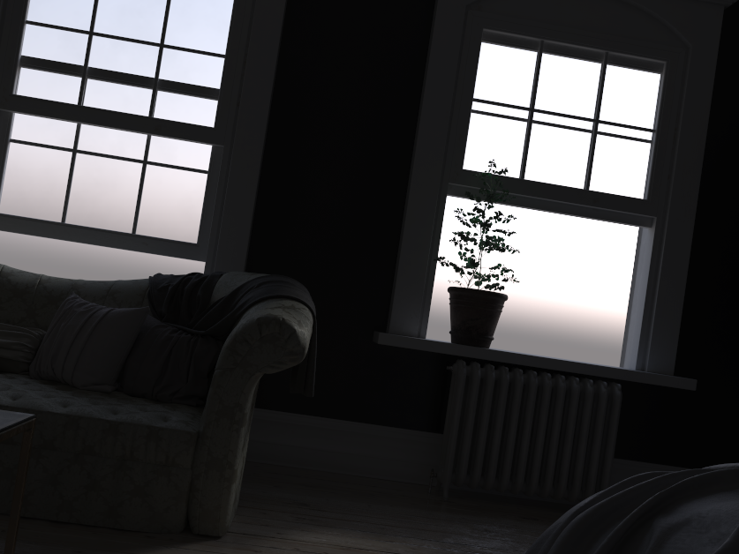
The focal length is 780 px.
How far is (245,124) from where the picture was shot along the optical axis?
4.79m

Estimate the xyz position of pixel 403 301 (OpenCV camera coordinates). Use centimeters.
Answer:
(21, 15, 484)

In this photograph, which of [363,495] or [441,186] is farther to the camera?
[441,186]

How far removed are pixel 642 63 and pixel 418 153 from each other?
1.59 metres

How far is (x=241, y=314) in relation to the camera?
3648 mm

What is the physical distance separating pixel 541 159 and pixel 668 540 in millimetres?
3256

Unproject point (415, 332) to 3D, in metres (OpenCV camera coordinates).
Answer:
(0.28, 0.34, 4.84)

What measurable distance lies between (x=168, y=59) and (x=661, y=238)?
3.31m

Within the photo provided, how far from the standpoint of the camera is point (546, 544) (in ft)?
7.98

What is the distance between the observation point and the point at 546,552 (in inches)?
94.9

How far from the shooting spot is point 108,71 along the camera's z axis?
4.77 meters

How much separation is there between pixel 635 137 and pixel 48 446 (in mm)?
3917

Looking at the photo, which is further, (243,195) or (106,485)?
(243,195)

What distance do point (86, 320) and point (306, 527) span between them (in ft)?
4.80

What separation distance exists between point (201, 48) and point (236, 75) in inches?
10.8

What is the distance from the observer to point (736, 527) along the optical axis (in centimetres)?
203

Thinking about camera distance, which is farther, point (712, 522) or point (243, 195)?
point (243, 195)

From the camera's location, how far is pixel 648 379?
481 cm

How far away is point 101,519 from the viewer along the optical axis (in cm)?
311

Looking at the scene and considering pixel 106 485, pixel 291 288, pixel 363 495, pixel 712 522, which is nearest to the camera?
pixel 712 522

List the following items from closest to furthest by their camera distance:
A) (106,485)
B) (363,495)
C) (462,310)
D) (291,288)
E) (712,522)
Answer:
(712,522), (106,485), (291,288), (363,495), (462,310)

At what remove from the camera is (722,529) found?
204cm

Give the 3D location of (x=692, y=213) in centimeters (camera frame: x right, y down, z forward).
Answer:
(206, -41, 504)
